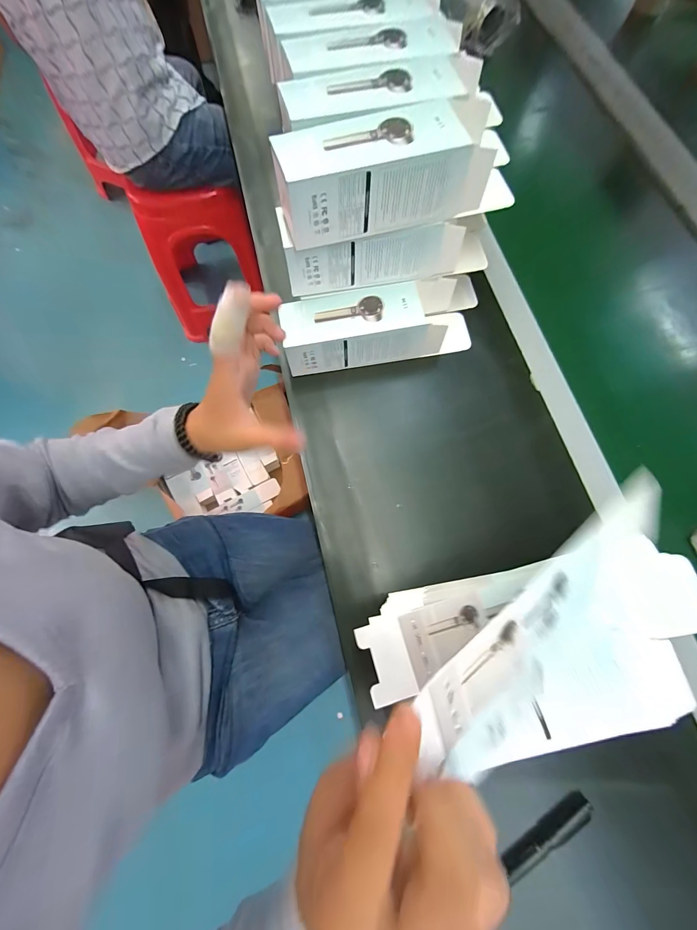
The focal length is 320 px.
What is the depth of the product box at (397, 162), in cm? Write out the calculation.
Opposite edges: (279, 195), (496, 148)
Actual size ≈ 20.3 cm
Apparent size = sqrt((496 - 279)^2 + (195 - 148)^2) = 222 px
Depth = focal length * actual size / apparent size = 320 * 20.3 / 222 = 29.3 cm
